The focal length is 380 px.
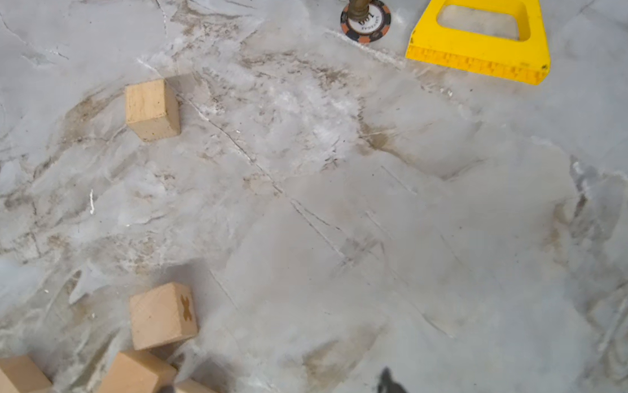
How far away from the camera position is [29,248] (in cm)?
26.1

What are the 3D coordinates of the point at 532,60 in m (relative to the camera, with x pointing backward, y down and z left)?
(-0.276, -0.088, -0.150)

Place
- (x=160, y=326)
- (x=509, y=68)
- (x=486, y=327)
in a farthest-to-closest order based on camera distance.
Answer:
1. (x=509, y=68)
2. (x=486, y=327)
3. (x=160, y=326)

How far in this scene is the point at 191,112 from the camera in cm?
29.0

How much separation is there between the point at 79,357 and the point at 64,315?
0.029 meters

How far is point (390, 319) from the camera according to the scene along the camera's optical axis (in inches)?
9.66

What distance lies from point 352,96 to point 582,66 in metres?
0.166

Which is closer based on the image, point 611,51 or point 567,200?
point 567,200

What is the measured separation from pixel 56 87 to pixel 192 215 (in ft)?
0.545

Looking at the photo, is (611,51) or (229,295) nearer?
(229,295)

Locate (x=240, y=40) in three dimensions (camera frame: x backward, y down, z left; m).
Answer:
(-0.308, -0.120, 0.063)

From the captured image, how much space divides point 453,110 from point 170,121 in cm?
20.6

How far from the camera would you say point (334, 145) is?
0.279 meters

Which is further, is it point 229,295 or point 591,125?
point 591,125

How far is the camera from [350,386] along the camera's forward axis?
23.5cm

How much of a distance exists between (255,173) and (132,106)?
98 millimetres

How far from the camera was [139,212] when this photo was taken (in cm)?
26.8

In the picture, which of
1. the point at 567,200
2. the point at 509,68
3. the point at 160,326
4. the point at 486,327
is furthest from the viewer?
the point at 509,68

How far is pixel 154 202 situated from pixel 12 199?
115mm

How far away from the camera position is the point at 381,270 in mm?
254

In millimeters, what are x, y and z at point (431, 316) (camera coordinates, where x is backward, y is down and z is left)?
(-246, 69, -71)

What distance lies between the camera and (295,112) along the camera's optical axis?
0.945 feet

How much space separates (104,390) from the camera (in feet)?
0.679
